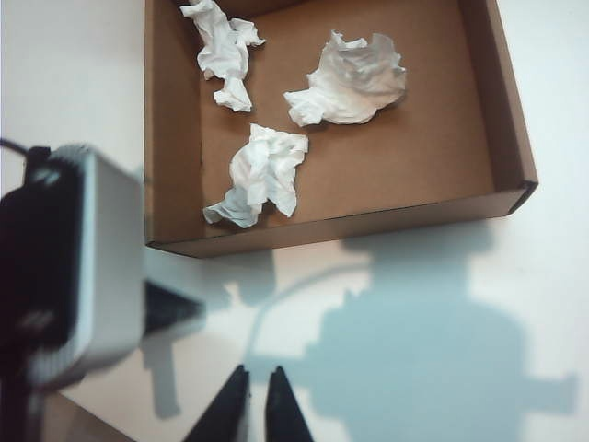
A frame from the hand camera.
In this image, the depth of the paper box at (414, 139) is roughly 26.5 centimetres.
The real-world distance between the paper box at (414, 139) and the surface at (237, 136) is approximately 12.5 centimetres.
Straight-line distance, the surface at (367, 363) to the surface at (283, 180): 12.4 centimetres.
